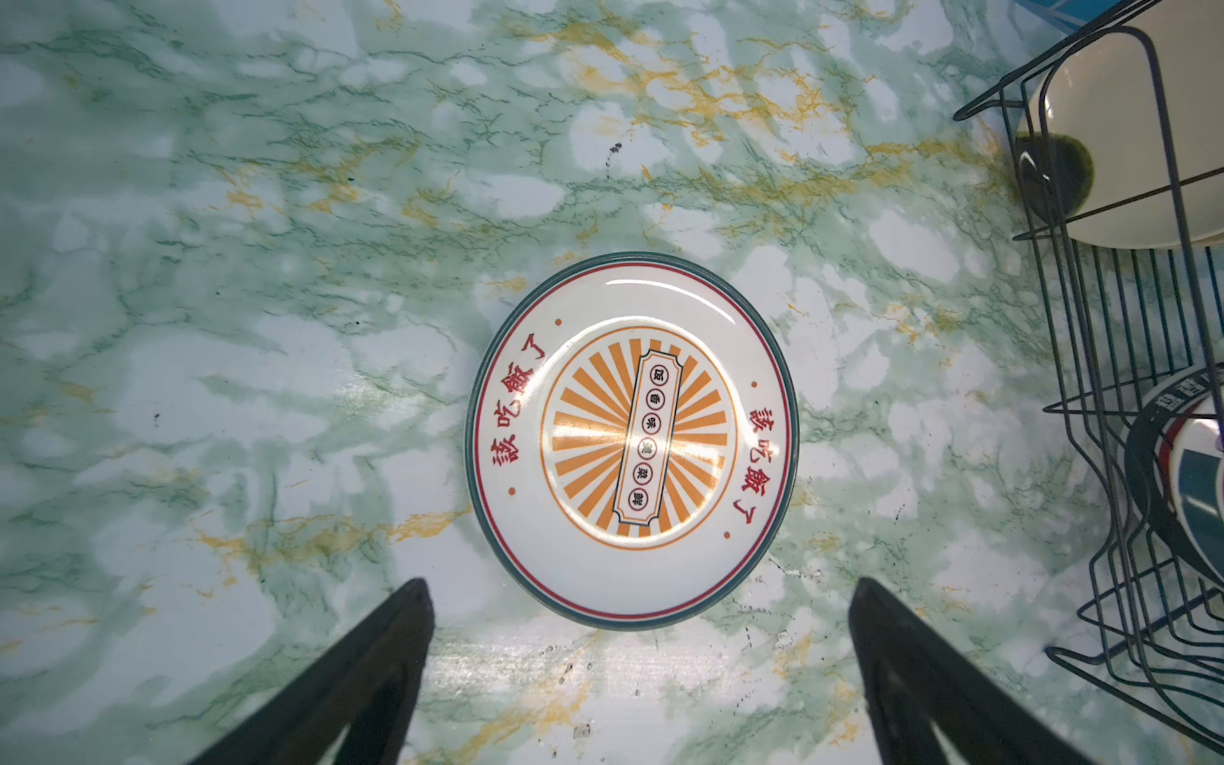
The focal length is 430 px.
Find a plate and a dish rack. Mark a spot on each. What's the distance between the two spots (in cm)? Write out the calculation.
Plate: at (635, 426), depth ≈ 23.3 cm
Dish rack: at (1132, 304), depth ≈ 38.9 cm
Difference across the image ≈ 46.2 cm
Depth difference = 38.9 - 23.3 = 15.6 cm
Distance = √(difference across the image² + depth difference²) = √(46.2² + 15.6²) = 48.8 cm
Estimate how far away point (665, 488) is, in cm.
23.5
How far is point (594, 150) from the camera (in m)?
0.25
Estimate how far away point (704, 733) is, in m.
0.24
